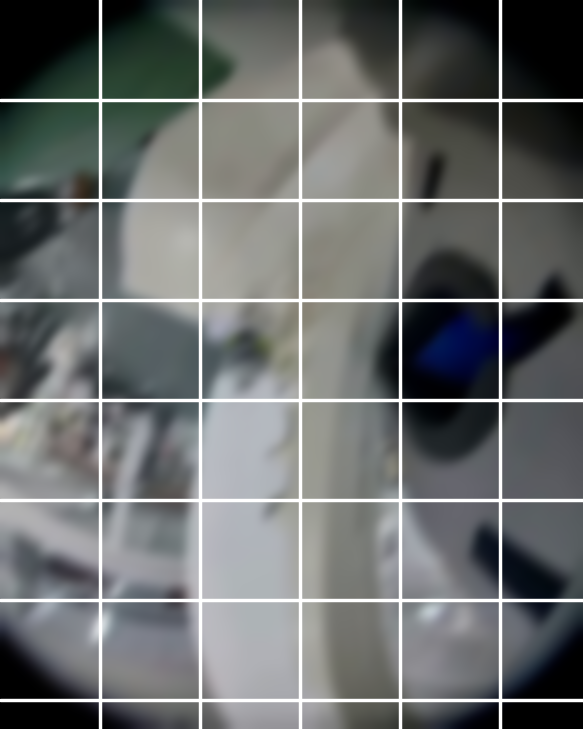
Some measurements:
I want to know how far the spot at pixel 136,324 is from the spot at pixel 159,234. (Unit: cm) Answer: 151.0 cm
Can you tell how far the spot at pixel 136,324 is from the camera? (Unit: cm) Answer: 122.1 cm
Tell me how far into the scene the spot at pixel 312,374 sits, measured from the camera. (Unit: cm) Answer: 15.7 cm
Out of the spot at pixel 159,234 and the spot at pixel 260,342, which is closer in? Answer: the spot at pixel 260,342
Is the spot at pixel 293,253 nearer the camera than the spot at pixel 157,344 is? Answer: yes
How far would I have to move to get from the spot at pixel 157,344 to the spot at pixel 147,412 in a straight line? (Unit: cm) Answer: 177.4 cm
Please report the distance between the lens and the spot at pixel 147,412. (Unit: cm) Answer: 235.7 cm
